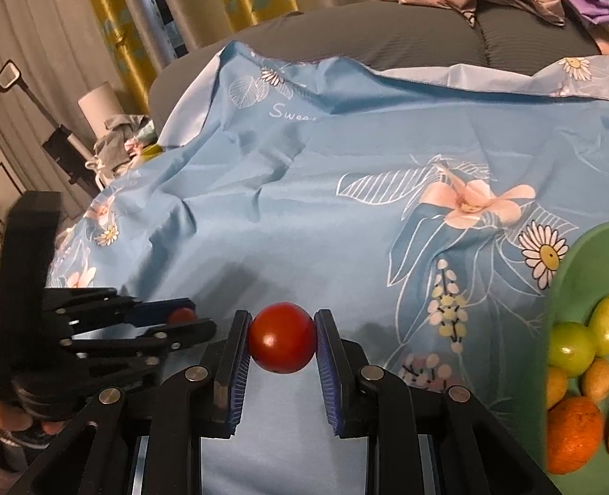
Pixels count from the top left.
Are the camera and the spot at pixel 292,173 more than 58 cm apart?
No
closer one? the spot at pixel 379,192 / the spot at pixel 262,484
Use a full sentence.
In the comparison between the spot at pixel 379,192 and the spot at pixel 262,484, the closer to the camera is the spot at pixel 262,484.
Compute the depth of the spot at pixel 443,369 in camera coordinates. Give it in centimeters. Use a full sentence.
Seen from the camera, the spot at pixel 443,369 lies at a depth of 12.5 cm.
please estimate depth for the spot at pixel 246,414
Give it in centimeters. Use a full sentence.
Along the camera's viewing axis, the spot at pixel 246,414 is 16.4 cm out.
What's the distance from my viewpoint to the spot at pixel 236,271, in centimeters? Use a full sentence.
The distance from the camera to the spot at pixel 236,271 is 26.5 cm.
